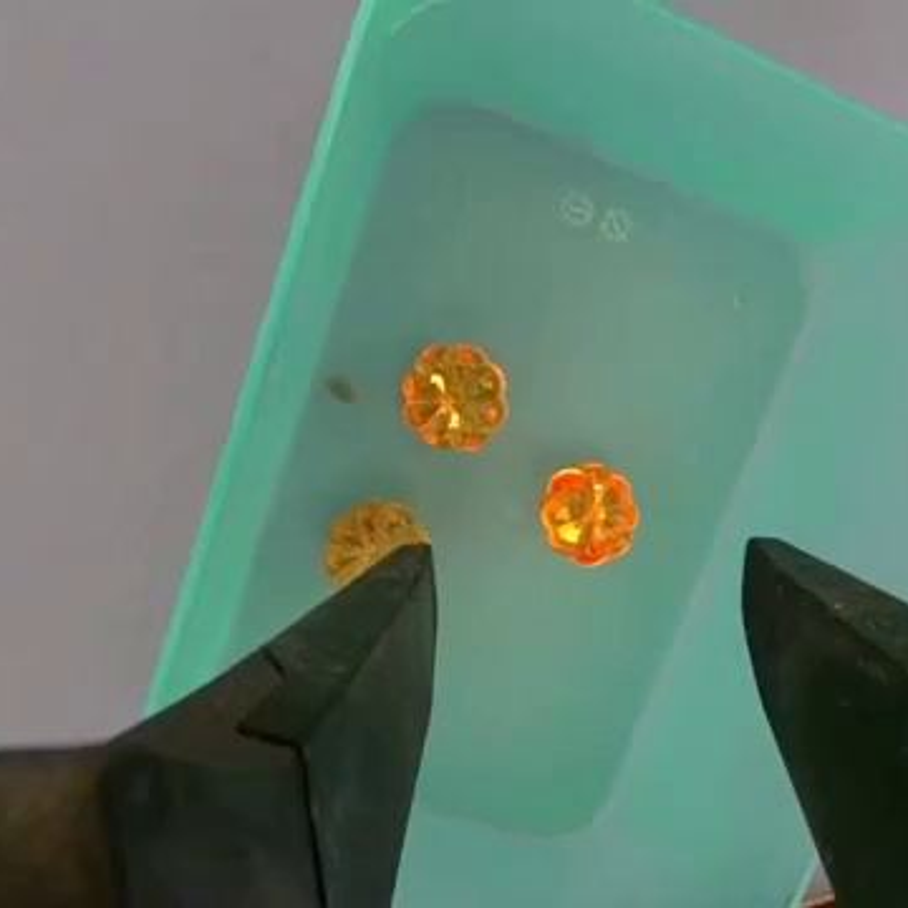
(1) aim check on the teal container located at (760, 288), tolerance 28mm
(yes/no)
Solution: No.
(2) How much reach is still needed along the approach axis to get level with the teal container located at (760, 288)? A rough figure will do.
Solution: 4in.
